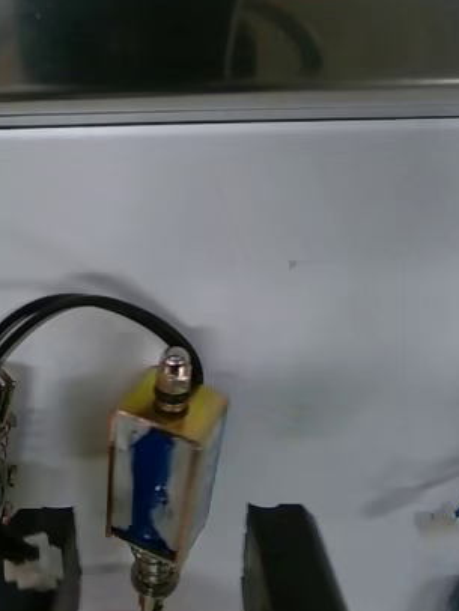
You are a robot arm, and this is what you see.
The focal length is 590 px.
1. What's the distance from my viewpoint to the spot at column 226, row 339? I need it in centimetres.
10.7 cm
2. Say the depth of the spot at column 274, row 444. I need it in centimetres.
12.2 cm
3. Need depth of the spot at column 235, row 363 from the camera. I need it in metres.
0.110 m
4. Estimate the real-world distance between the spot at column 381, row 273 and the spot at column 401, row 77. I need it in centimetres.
4.9 cm
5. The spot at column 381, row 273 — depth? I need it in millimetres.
105 mm
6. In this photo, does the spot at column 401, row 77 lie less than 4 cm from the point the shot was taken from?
no
